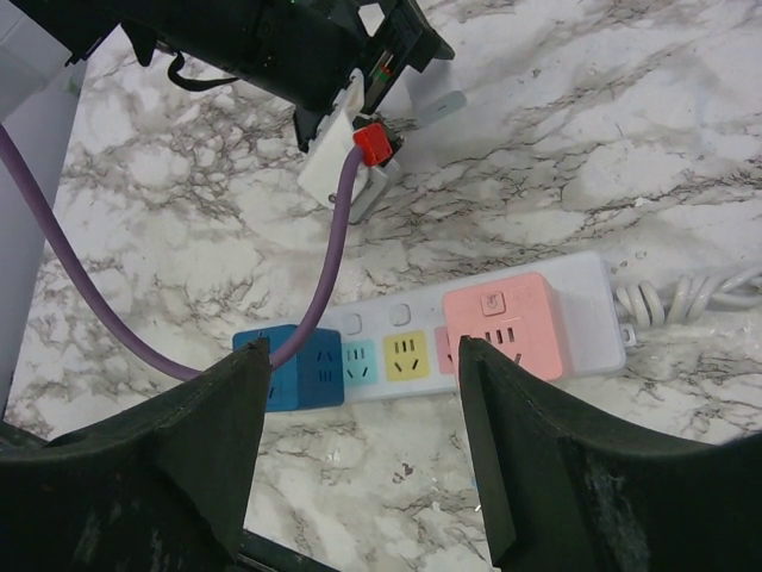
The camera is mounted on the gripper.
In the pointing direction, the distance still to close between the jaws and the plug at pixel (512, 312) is 0.075 meters.
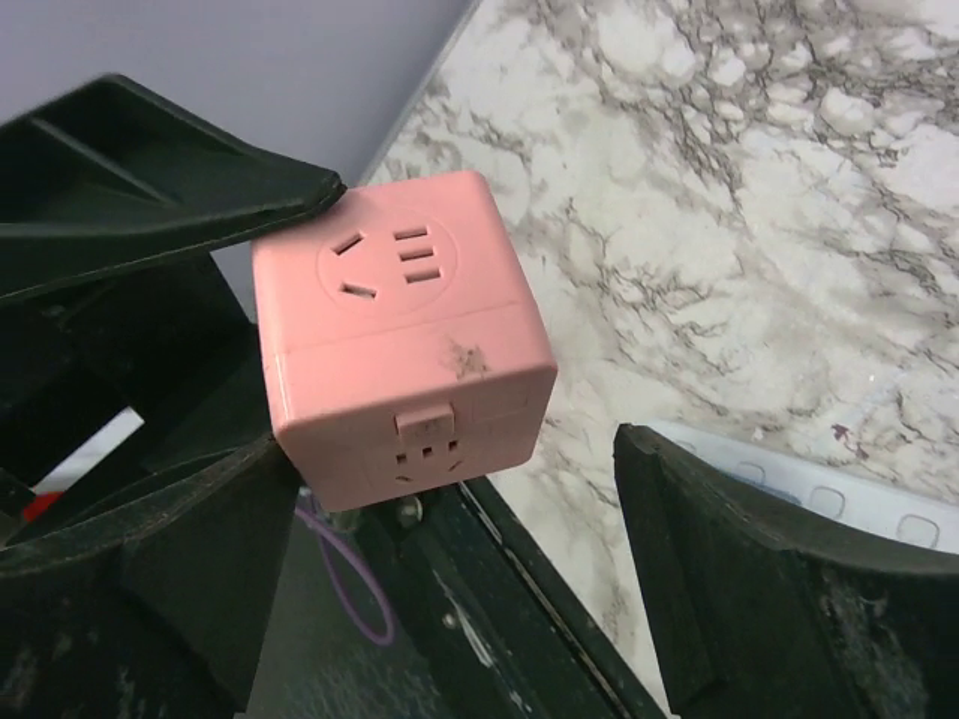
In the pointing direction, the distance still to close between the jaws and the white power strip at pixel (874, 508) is 0.057 meters.
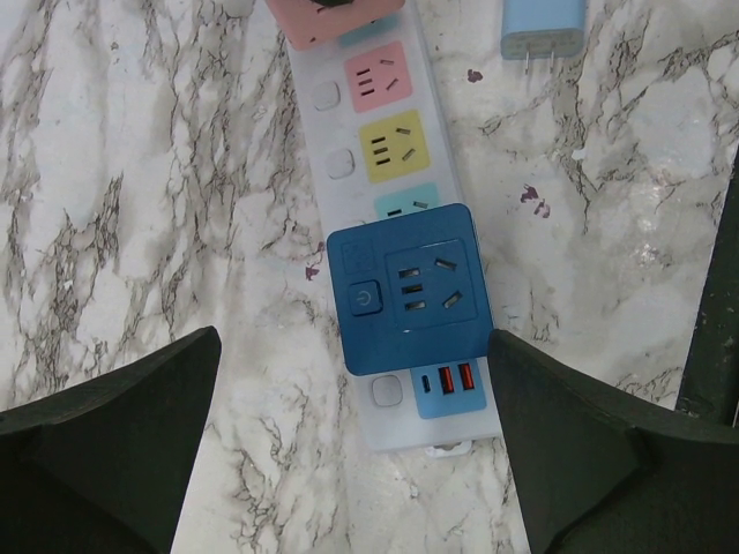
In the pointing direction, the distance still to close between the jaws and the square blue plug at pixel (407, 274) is 0.034 meters.
